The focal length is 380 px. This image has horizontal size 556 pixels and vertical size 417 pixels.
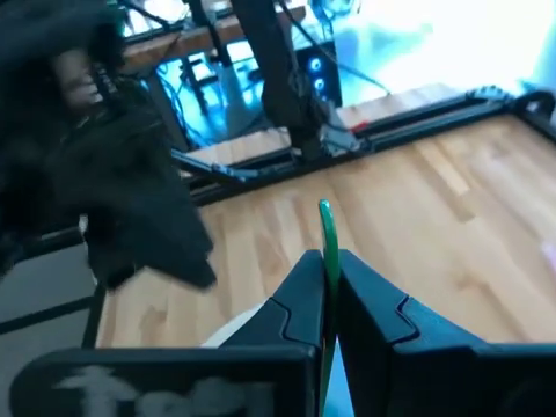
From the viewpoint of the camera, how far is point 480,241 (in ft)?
1.548

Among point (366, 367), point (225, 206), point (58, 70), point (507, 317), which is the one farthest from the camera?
point (225, 206)

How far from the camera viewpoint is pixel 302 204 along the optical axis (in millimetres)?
606

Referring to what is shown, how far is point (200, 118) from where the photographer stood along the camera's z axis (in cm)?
255.1

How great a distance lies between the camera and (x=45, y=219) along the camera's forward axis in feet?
0.685

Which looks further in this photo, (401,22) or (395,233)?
(401,22)

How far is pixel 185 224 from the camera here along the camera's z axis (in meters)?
0.184

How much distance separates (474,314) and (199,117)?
7.874 ft

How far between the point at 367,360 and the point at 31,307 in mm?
2070

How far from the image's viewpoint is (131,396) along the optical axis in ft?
0.113

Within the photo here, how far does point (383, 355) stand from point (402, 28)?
3539mm

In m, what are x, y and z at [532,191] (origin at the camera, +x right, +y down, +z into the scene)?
(0.359, -0.024, 0.508)

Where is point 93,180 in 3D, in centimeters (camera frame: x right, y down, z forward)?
(-8.8, -1.4, 18.4)

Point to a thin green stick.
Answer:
(328,250)

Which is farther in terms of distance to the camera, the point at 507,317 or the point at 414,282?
the point at 414,282

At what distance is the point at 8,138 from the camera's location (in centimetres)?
17.0

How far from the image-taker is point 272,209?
61.7cm

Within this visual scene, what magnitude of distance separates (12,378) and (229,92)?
1.980 meters
